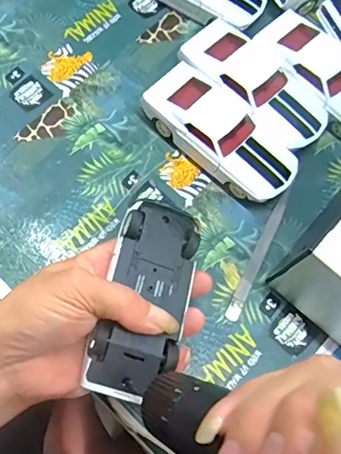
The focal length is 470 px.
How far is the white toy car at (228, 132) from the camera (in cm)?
37.4
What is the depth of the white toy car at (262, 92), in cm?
38.9
